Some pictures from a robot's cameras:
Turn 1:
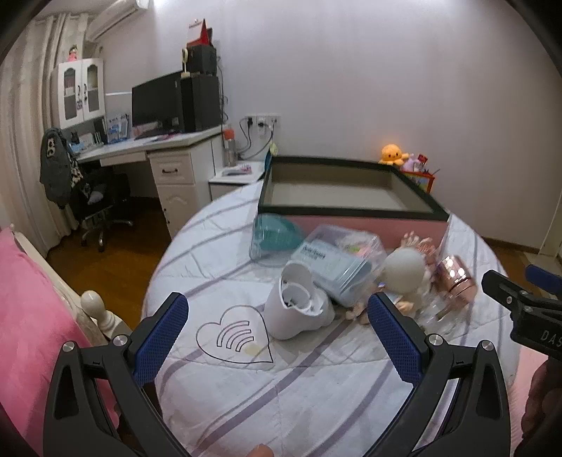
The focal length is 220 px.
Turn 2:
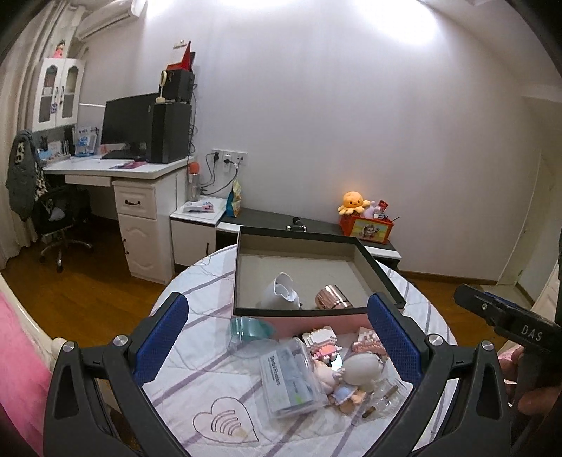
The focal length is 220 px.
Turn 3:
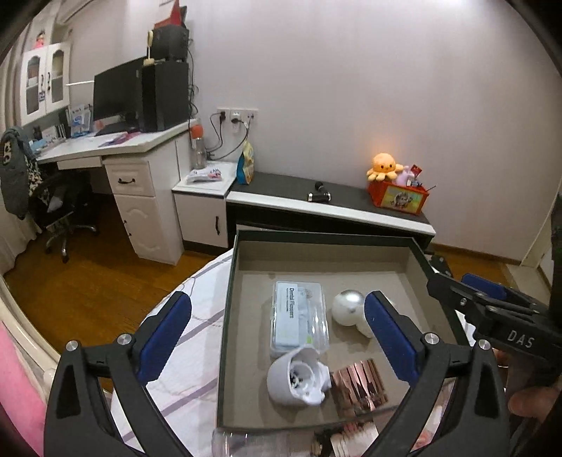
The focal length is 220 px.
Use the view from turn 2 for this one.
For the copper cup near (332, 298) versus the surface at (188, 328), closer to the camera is the surface at (188, 328).
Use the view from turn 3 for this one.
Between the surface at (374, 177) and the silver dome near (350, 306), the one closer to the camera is the silver dome near (350, 306).
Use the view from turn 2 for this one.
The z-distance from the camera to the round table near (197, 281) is three hundred sixty millimetres.
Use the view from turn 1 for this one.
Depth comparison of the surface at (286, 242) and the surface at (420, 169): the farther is the surface at (420, 169).
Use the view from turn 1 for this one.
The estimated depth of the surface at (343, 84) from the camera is one thousand ninety-four millimetres.
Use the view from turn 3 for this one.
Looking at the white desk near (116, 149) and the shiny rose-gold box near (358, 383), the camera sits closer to the shiny rose-gold box.
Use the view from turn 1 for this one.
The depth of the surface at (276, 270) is two hundred forty-one millimetres.
